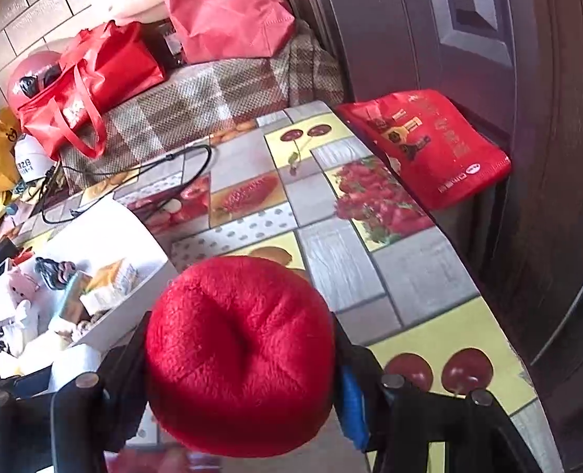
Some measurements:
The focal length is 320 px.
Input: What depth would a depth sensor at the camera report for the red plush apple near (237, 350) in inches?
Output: 3
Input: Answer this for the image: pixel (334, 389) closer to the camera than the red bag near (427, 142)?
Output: Yes.
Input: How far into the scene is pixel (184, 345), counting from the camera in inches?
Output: 3
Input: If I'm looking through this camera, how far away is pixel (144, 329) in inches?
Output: 4
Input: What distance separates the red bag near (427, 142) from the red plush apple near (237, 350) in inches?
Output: 24
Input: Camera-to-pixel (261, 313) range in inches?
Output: 4
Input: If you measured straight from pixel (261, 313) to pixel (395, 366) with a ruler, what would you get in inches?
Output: 7
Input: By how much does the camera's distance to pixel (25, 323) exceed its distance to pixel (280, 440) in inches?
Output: 9
